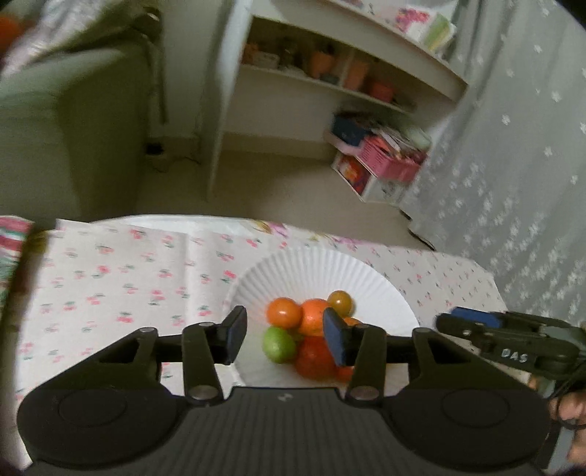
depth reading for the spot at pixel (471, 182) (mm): 818
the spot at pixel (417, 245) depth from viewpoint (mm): 1059
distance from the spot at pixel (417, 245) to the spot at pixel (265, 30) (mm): 1069
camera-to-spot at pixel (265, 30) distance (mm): 783
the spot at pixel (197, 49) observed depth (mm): 754
